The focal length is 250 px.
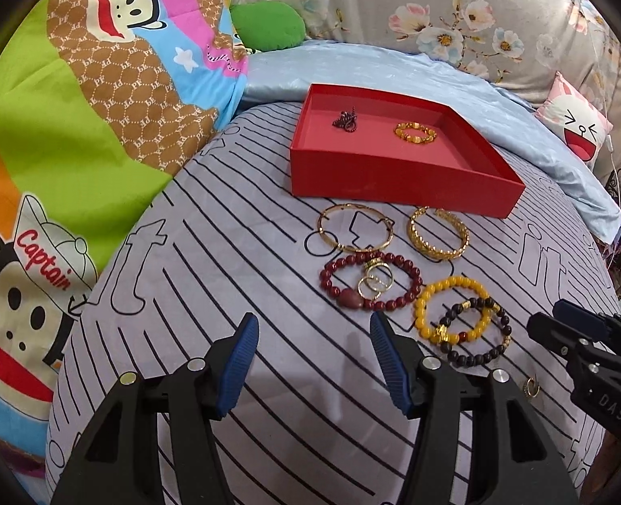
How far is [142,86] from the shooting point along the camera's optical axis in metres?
0.23

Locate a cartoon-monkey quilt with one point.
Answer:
(91,130)

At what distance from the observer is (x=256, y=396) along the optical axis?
121mm

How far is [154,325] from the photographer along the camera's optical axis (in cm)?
14.1

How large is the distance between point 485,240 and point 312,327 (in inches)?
7.27

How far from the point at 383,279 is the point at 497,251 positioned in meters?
0.13

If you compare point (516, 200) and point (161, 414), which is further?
point (516, 200)

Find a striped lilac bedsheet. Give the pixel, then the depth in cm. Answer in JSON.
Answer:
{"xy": [272, 392], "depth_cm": 12.4}

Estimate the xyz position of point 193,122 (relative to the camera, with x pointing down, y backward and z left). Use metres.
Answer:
(-0.190, -0.297, 0.172)

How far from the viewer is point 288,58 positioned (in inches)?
22.00

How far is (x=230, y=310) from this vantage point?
153 millimetres

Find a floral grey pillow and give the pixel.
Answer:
(453, 25)

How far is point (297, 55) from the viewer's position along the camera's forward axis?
593mm

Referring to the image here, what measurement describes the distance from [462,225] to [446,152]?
168 mm

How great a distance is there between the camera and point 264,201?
21.8 centimetres

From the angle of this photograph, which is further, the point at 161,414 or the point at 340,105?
the point at 340,105

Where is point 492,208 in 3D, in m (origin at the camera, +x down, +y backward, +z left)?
(-0.046, -0.208, -0.192)

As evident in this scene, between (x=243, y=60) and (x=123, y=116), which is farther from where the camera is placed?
(x=243, y=60)

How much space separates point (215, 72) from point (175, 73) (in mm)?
114

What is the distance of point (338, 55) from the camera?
0.62 m
